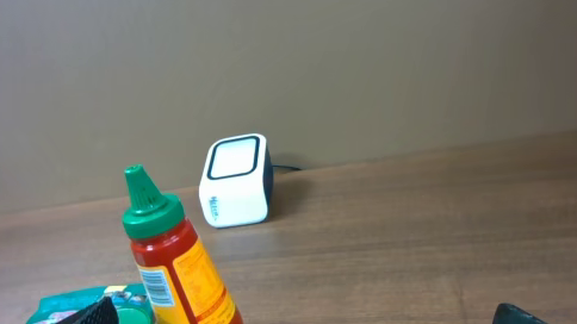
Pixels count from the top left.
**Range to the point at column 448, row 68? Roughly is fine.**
544 mm

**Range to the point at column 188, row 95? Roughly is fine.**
622 mm

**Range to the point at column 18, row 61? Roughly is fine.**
640 mm

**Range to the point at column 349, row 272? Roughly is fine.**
384 mm

